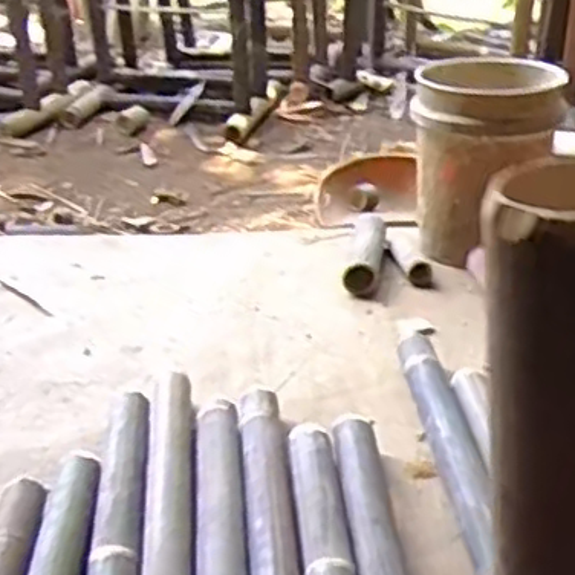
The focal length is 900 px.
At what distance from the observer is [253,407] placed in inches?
51.95

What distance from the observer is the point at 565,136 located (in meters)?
2.39

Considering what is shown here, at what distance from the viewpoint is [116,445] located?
1252 mm

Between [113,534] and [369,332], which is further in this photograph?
[369,332]

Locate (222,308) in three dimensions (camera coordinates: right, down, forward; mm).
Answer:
(-121, 39, 1690)

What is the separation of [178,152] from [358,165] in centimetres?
58.7

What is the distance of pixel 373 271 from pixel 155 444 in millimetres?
637

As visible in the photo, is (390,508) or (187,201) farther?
(187,201)

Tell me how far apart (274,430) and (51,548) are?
35.4cm

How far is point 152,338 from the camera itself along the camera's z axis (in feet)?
5.26

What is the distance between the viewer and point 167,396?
1352mm

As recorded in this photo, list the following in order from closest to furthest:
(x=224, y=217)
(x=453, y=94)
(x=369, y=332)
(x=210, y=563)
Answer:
(x=210, y=563) → (x=369, y=332) → (x=453, y=94) → (x=224, y=217)

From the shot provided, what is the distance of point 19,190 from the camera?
2.54 m

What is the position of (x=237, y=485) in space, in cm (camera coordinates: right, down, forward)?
(-6.5, 25.9, 117.2)

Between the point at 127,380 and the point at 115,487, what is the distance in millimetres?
300

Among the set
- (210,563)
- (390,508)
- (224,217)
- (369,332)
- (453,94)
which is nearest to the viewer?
(210,563)

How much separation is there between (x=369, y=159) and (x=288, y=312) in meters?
1.20

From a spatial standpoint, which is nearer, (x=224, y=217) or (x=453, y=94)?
(x=453, y=94)

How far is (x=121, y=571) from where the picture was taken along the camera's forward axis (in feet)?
3.44

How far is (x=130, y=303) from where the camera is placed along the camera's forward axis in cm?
172.1

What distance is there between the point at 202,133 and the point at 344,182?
0.58m

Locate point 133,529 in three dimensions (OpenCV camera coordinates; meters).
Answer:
(-0.191, 0.301, 1.110)

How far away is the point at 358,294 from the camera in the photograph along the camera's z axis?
1.71m
